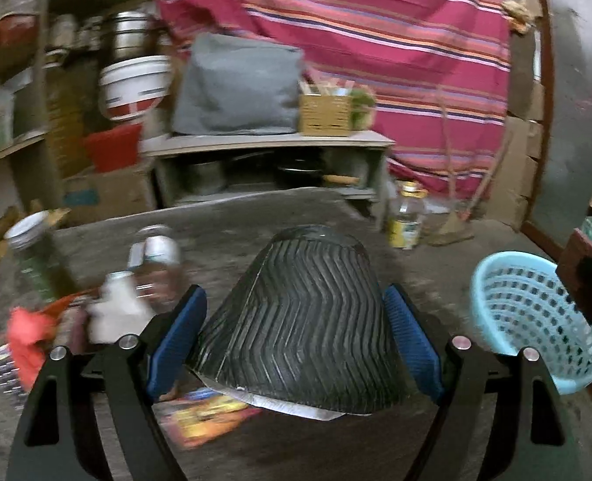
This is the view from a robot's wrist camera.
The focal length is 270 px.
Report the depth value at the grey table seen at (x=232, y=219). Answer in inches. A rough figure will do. 17in
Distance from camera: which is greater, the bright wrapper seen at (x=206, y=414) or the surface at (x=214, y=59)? the surface at (x=214, y=59)
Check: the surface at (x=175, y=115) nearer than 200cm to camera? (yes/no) yes
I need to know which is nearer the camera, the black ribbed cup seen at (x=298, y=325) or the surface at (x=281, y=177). the black ribbed cup seen at (x=298, y=325)
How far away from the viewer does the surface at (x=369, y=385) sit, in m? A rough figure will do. 0.08m
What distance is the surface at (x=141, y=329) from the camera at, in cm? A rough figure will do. 17cm
